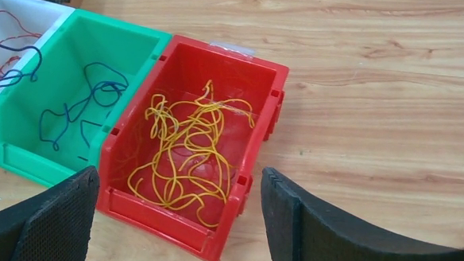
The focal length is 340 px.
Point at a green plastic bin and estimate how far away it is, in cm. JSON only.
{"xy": [97, 46], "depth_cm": 39.1}
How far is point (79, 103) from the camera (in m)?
0.40
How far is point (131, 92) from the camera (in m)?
0.31
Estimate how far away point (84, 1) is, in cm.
50.8
